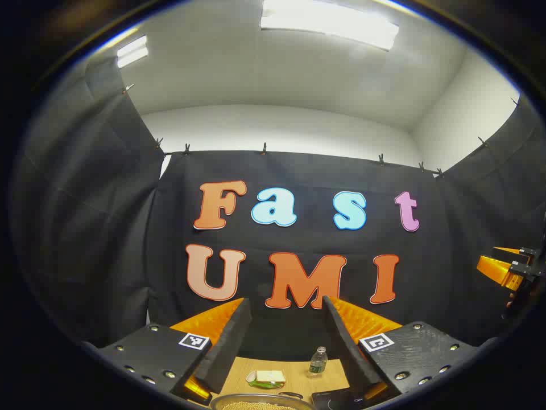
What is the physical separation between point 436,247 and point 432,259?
69 mm

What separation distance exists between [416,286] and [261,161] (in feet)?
3.43

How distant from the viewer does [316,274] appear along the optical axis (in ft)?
2.34

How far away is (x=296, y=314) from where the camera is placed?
0.70 metres

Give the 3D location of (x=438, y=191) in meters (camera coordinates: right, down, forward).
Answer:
(0.898, -0.094, 0.685)

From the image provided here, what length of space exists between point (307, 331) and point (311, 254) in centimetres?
45.4

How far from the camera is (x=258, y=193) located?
84.1 centimetres

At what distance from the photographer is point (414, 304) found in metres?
0.51

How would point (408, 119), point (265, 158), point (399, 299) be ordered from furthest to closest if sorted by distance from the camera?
1. point (408, 119)
2. point (265, 158)
3. point (399, 299)

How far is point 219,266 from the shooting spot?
73.1cm

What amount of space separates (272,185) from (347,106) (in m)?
1.99

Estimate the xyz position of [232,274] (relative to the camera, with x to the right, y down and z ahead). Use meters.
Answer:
(-0.178, 0.337, 0.715)

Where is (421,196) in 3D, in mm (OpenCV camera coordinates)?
(779, -55, 726)

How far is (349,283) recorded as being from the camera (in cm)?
68.5

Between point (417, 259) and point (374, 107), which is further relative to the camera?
point (374, 107)

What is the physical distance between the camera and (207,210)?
0.82 metres

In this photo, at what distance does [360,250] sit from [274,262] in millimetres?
387

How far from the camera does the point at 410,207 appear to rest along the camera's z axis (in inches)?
28.75

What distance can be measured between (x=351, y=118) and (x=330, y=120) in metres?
0.34

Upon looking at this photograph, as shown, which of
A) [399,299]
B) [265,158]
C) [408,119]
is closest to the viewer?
[399,299]

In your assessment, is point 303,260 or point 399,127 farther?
point 399,127

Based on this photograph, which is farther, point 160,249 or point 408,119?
point 408,119

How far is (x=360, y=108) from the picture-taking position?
186.2cm
